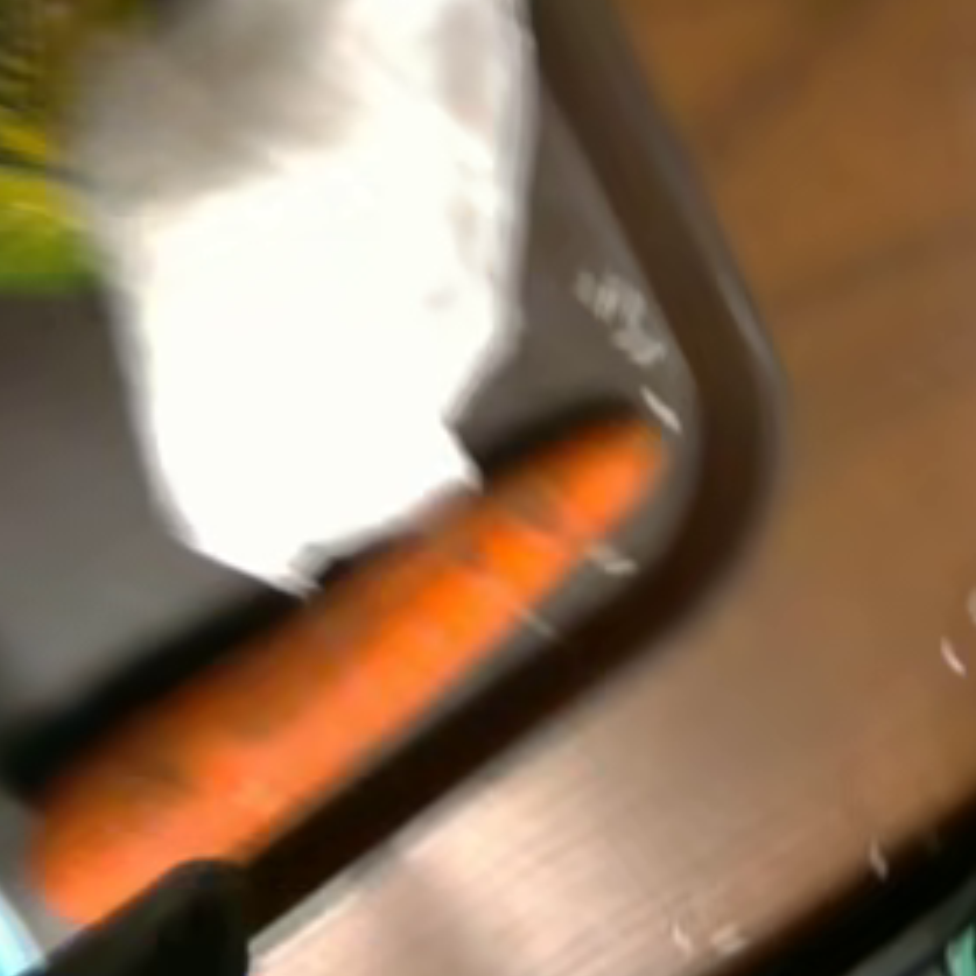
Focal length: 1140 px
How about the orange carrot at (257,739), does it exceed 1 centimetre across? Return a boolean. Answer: true
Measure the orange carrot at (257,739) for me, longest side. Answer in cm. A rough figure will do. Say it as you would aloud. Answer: fourteen centimetres
